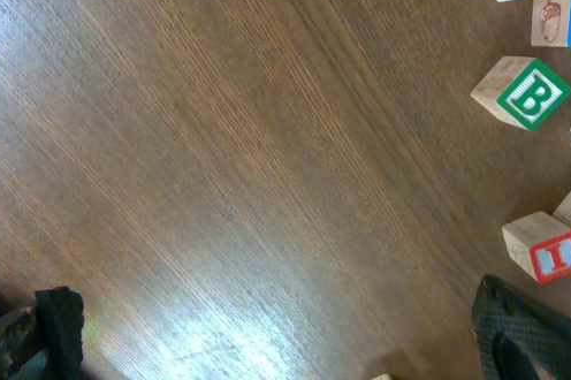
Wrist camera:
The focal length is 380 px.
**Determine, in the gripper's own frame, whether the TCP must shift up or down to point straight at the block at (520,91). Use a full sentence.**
To aim directly at the block at (520,91), the end effector must shift, in its own frame, up.

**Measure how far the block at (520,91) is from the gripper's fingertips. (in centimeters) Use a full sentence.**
The distance separating the block at (520,91) from the fingertips is 20.1 centimeters.

